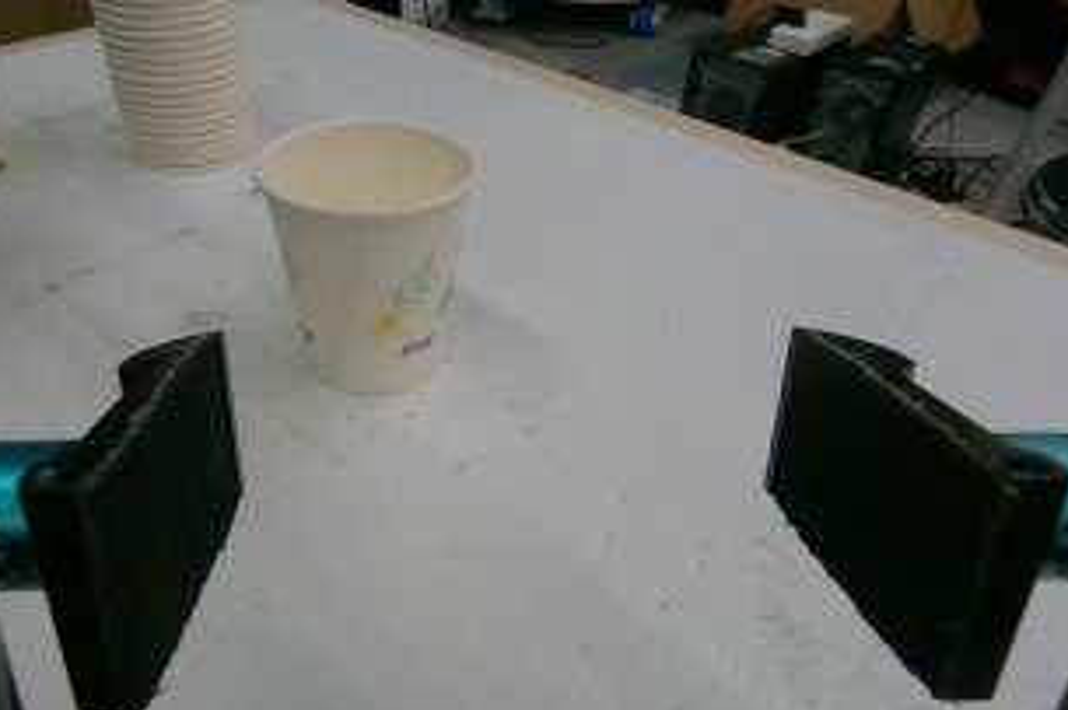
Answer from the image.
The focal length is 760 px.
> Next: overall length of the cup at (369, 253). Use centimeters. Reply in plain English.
The estimate for the length of the cup at (369, 253) is 9.8 centimeters.
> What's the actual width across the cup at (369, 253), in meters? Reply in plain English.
The real-world width of the cup at (369, 253) is close to 0.058 meters.
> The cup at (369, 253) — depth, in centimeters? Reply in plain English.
The z-distance from the camera to the cup at (369, 253) is 23.7 centimeters.
